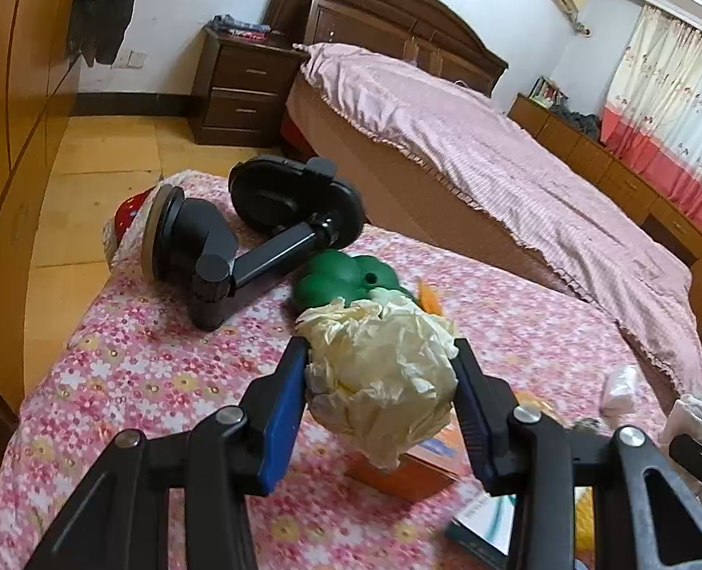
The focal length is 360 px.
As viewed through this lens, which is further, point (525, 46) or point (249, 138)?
point (525, 46)

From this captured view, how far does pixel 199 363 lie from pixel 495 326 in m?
0.252

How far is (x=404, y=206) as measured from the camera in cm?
109.3

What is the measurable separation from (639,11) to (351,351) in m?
4.227

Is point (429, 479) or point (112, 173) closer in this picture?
point (429, 479)

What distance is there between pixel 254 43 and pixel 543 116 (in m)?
2.753

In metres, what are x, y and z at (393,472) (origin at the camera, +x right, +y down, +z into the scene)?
(0.018, 0.088, 0.152)

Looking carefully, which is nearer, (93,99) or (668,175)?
(93,99)

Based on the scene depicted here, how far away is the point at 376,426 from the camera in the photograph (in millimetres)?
100

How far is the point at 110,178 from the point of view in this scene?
43.26 inches

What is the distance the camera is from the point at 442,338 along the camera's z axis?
10.7cm

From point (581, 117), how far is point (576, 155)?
38.0cm

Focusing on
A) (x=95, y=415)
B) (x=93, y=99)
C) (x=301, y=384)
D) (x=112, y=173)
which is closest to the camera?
(x=301, y=384)

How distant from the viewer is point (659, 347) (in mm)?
605

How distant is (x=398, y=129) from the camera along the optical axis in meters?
1.107

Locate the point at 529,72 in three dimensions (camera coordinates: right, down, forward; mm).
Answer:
(1713, -2054, 2749)

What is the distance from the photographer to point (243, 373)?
0.196m

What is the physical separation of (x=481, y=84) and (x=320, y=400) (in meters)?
3.039

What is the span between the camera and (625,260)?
925mm

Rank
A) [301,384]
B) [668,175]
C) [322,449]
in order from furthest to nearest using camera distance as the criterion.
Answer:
1. [668,175]
2. [322,449]
3. [301,384]

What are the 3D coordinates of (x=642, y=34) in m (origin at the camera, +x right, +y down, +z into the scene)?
(2.675, -2.286, 1.888)

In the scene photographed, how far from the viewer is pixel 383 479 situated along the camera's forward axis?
0.522ft

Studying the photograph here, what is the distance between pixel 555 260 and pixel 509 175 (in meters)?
0.444
